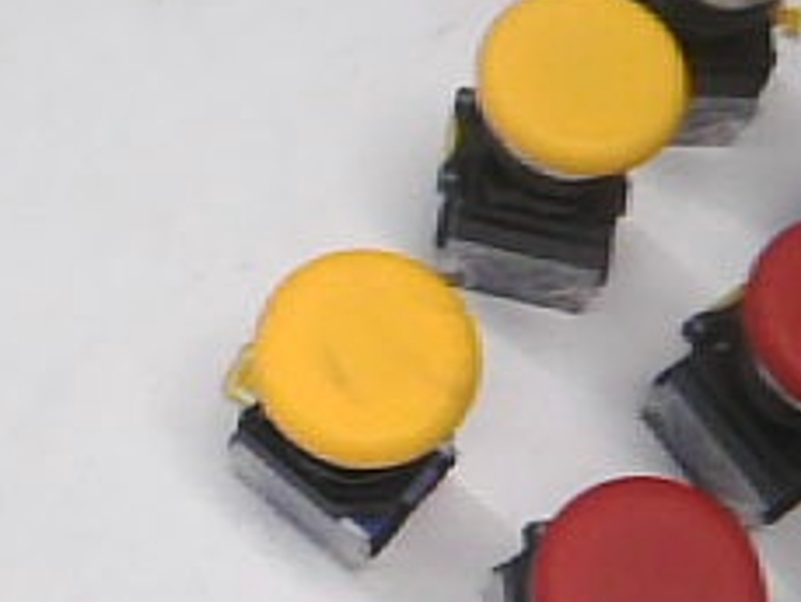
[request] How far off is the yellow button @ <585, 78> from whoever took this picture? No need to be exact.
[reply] approximately 308 mm
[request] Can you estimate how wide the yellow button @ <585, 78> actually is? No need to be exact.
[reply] approximately 38 mm
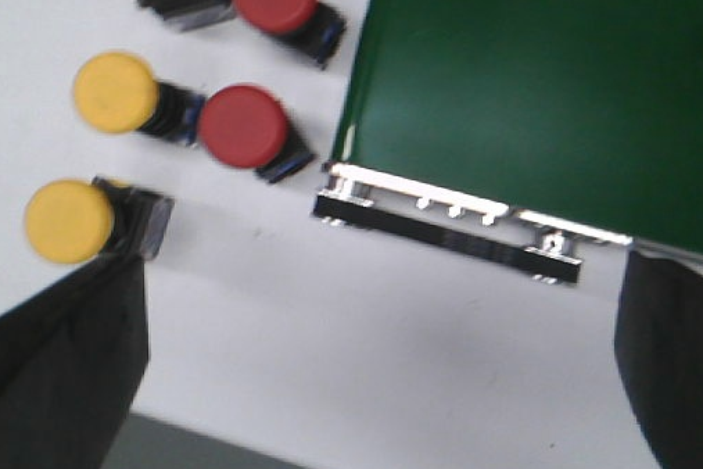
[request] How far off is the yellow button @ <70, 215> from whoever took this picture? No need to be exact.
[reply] approximately 293 mm
